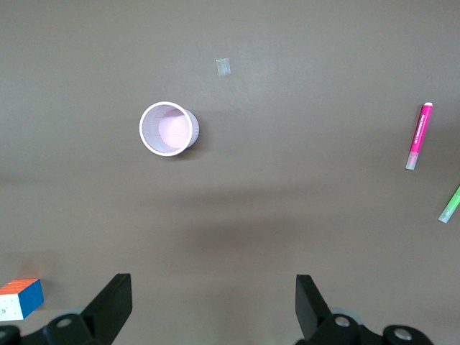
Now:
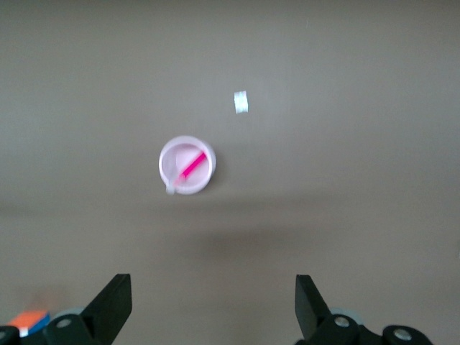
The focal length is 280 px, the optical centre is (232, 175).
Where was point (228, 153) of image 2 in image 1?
[212, 118]
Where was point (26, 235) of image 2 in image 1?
[12, 205]
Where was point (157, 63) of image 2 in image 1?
[137, 25]
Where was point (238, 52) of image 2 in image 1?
[220, 13]
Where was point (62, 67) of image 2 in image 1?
[37, 30]
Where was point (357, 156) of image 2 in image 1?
[341, 120]
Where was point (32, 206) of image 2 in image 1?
[16, 176]
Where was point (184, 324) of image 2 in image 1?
[172, 290]
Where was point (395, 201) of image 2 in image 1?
[379, 166]
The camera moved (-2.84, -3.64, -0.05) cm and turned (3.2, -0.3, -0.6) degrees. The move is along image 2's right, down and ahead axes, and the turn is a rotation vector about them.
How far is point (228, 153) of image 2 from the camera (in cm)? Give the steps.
In image 1: (212, 118)
Lens distortion: small
With the camera's turn undone = (212, 118) rotated by (-3.2, 0.3, 0.6) degrees = (214, 134)
Parallax in y = 134 - 153 = -19 px
Pixels from centre = 134 - 175 = -41 px
Depth = (focal length · move down - pixels from centre · move ahead) / parallax = (280 · (-3.64) - (-41) · (-0.05)) / (-19) = (-1019.2 - 2.05) / (-19) = -1021.25 / (-19) = 53.8 cm
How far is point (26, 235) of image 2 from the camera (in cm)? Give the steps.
In image 1: (12, 205)
Lens distortion: small
With the camera's turn undone = (12, 205) rotated by (-3.2, 0.3, 0.6) degrees = (12, 218)
Parallax in y = 218 - 235 = -17 px
Pixels from centre = 218 - 175 = 43 px
Depth = (focal length · move down - pixels from centre · move ahead) / parallax = (280 · (-3.64) - 43 · (-0.05)) / (-17) = (-1019.2 - (-2.15)) / (-17) = -1017.05 / (-17) = 59.8 cm
